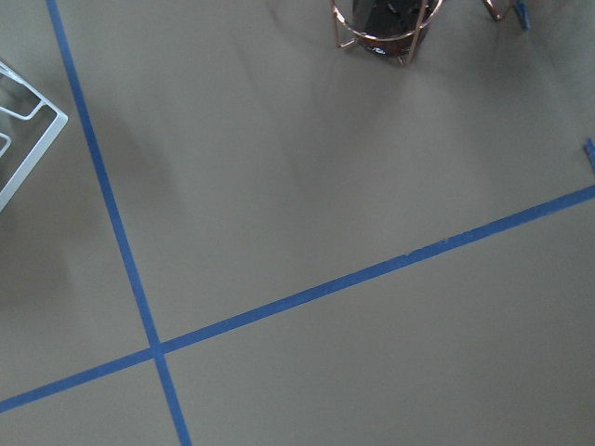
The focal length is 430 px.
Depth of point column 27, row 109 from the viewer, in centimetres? Approximately 42 cm.
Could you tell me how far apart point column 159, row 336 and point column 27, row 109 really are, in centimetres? Straight line: 26 cm.
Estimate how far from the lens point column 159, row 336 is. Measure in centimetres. 40 cm, roughly.
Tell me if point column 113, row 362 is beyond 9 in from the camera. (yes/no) Yes.
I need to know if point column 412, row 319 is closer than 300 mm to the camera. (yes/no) No.
